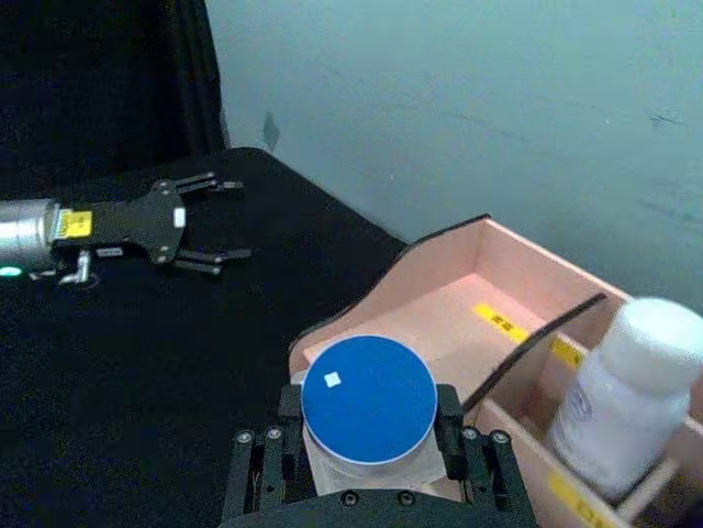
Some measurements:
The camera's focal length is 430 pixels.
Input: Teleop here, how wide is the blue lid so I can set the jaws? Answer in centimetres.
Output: approx. 4.6 centimeters
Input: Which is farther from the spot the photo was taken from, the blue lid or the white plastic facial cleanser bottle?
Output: the white plastic facial cleanser bottle
